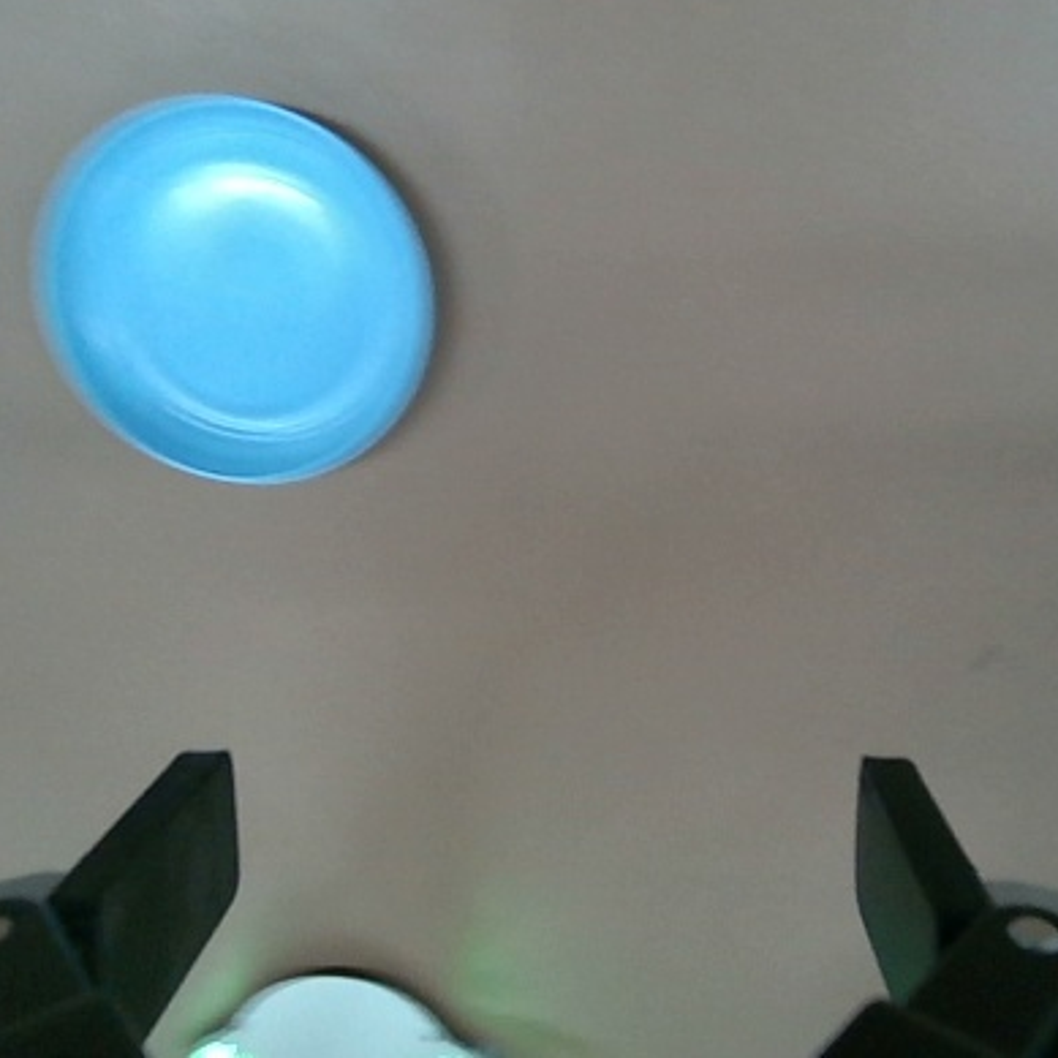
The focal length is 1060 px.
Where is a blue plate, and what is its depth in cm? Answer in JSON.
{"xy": [232, 270], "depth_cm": 55.3}
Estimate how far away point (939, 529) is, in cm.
58.9
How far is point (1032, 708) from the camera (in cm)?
61.9
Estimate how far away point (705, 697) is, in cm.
62.2
